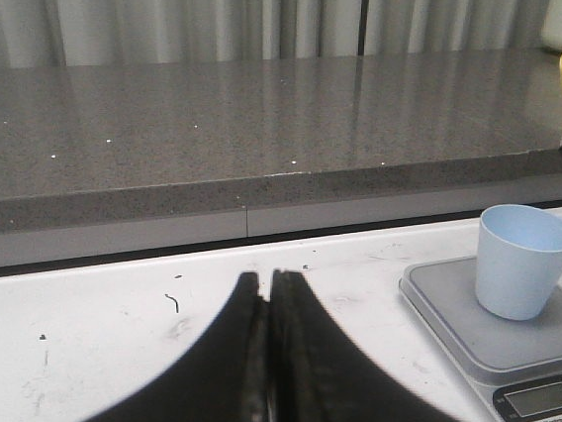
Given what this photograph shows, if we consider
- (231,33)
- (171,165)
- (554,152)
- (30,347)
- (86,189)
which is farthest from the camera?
(231,33)

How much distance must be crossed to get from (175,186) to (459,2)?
0.99 metres

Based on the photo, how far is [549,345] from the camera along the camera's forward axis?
41.6 centimetres

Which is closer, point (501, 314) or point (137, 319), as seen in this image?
point (501, 314)

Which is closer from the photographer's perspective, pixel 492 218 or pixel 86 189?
pixel 492 218

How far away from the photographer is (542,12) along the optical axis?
1.27m

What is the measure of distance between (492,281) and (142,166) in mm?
403

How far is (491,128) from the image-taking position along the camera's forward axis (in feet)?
2.35

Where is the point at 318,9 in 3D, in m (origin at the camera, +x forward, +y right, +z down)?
(1.146, 0.088, -0.479)

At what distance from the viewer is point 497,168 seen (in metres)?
0.64

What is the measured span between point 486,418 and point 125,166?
0.46 meters

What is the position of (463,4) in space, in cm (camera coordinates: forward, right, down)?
(119.8, 45.0, -50.9)

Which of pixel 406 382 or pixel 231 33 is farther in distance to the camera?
pixel 231 33

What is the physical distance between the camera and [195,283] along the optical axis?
0.54 metres

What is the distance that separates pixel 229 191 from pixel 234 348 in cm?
48.9

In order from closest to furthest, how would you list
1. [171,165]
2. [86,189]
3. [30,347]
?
[30,347] → [86,189] → [171,165]

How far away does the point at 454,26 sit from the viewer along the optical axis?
1231mm

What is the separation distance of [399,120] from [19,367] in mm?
593

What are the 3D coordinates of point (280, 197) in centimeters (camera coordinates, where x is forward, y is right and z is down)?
(58.8, -0.1, -1.6)

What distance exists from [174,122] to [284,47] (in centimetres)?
54.1

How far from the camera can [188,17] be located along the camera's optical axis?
1.10 metres

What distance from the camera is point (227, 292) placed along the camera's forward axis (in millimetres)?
529

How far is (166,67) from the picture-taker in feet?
3.49
